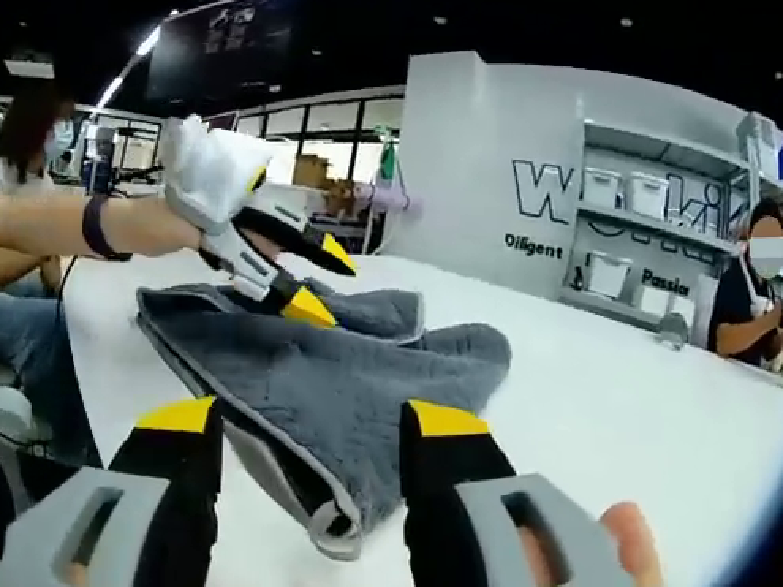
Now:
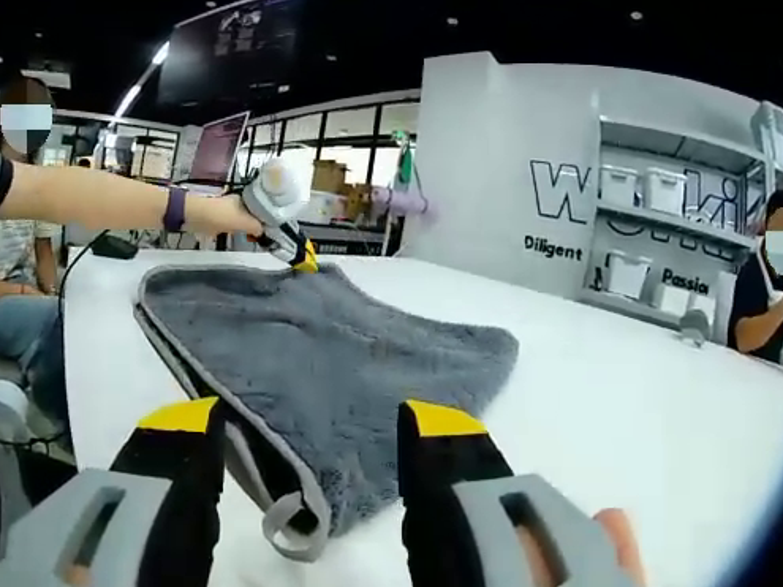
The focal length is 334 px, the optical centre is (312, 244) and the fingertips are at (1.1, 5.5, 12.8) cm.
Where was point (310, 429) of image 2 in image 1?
[324, 435]
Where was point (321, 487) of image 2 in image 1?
[345, 490]
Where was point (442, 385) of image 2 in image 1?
[438, 387]
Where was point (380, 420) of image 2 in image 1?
[386, 426]
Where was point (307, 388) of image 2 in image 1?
[310, 392]
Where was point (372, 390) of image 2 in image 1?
[373, 392]
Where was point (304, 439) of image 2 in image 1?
[320, 444]
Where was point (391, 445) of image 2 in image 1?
[394, 446]
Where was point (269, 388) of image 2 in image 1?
[279, 395]
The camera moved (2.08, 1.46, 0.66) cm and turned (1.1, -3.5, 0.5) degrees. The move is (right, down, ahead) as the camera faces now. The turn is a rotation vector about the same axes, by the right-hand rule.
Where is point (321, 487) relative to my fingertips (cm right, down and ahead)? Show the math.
Match in image 1: (345, 490)
Lens distortion: too large to triangulate
Depth by eye ≈ 11.7 cm
Right of the camera ≈ 0.4 cm
Down from the camera ≈ 10.6 cm
Offset = (right, down, depth) - fingertips = (0.4, 10.6, 11.7) - (1.1, 5.5, 12.8) = (-0.7, 5.1, -1.1) cm
Would the fingertips close on that exact spot? no
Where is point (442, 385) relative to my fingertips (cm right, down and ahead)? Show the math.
Match in image 1: (438, 387)
Lens distortion: too large to triangulate
Depth by eye ≈ 24.6 cm
Right of the camera ≈ 10.8 cm
Down from the camera ≈ 11.7 cm
Offset = (right, down, depth) - fingertips = (10.8, 11.7, 24.6) - (1.1, 5.5, 12.8) = (9.7, 6.2, 11.8) cm
Would the fingertips close on that exact spot? no
